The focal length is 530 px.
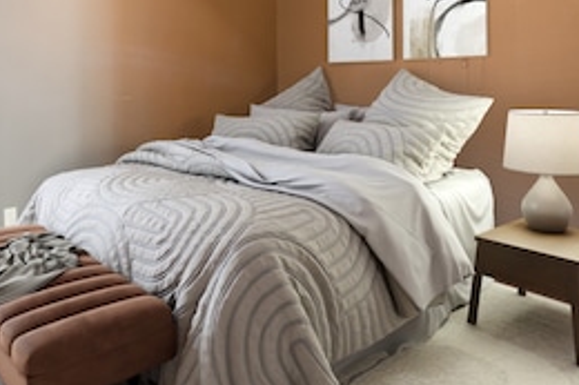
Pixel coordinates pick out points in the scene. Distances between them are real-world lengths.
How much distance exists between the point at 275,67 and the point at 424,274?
111 inches

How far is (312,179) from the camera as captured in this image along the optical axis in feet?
7.87

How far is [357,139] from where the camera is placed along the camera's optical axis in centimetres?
304

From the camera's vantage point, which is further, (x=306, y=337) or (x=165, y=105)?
(x=165, y=105)

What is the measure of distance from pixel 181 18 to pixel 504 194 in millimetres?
2602

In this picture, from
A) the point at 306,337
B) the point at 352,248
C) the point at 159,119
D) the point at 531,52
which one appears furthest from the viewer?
the point at 159,119

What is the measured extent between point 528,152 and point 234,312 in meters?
1.60

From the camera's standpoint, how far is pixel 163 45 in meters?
3.87

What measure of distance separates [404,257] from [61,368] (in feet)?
4.25

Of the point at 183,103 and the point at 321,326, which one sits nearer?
the point at 321,326

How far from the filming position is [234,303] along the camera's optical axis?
1.78 metres

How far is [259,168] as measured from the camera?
2621mm

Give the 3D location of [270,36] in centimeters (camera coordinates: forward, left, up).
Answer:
(459, 18, 142)

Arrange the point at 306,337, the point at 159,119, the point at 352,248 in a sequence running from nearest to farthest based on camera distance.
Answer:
the point at 306,337 → the point at 352,248 → the point at 159,119

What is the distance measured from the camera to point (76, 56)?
3.42 m

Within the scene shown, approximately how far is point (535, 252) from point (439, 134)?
78 cm

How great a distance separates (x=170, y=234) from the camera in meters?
2.03

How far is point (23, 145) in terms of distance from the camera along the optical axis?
3294 mm

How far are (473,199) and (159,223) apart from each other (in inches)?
68.8

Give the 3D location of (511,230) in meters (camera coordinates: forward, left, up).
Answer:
(2.81, -1.07, -0.14)

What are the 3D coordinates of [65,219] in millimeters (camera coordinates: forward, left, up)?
(2508, 1070, -109)

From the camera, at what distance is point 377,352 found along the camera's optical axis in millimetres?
2480

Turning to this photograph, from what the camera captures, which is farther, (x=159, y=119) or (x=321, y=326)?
(x=159, y=119)
